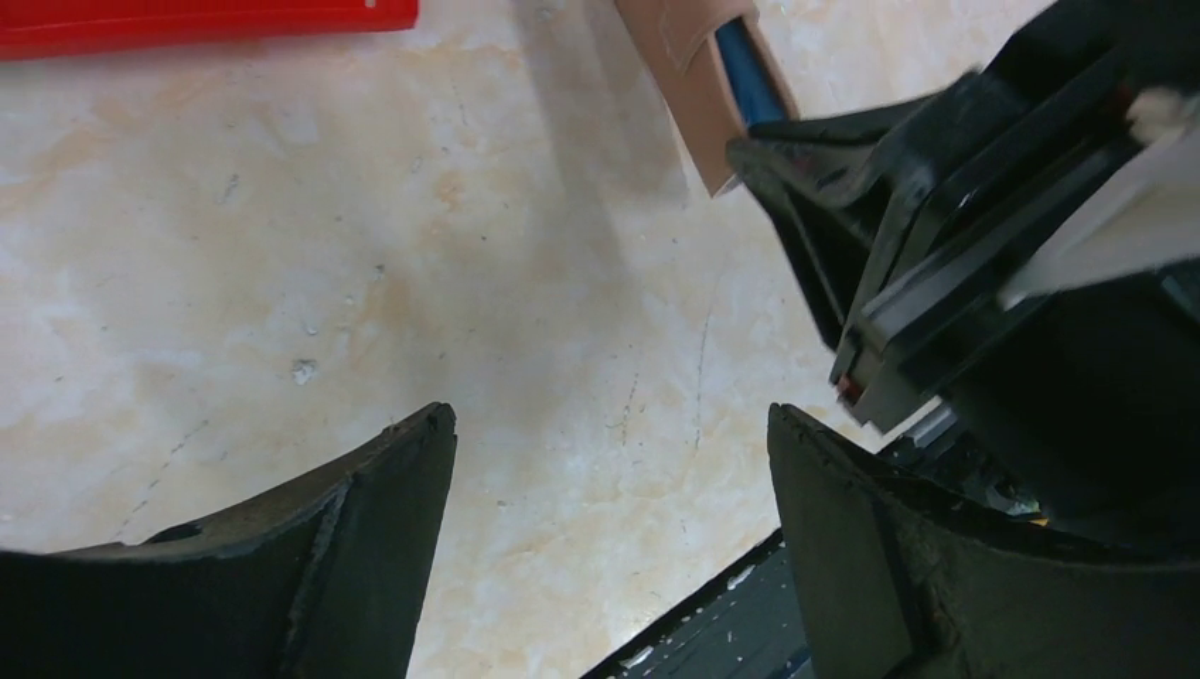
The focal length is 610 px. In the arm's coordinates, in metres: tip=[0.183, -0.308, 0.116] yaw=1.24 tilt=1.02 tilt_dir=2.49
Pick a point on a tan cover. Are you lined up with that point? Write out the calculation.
Tan cover: pixel (672, 27)
Where the gripper would land if lowered straight down: (490, 404)
Gap right in the picture ≈ 0.040 m
Gap up in the picture ≈ 0.127 m
Picture right, in the arm's axes = (cos(yaw), sin(yaw)) = (cos(1.24), sin(1.24)) = (0.325, 0.946)
Picture up, in the arm's axes = (-sin(yaw), cos(yaw)) = (-0.946, 0.325)
Move = gap right × picture right + gap up × picture up = 0.040 × (0.325, 0.946) + 0.127 × (-0.946, 0.325) = (-0.107, 0.079) m
Goal = tip + move = (0.183, -0.308) + (-0.107, 0.079) = (0.076, -0.229) m
Distance to move = √((-0.107)² + 0.079²) = 0.133 m
Lined up (within 0.02 m)? 0.133 ≥ 0.02, so no
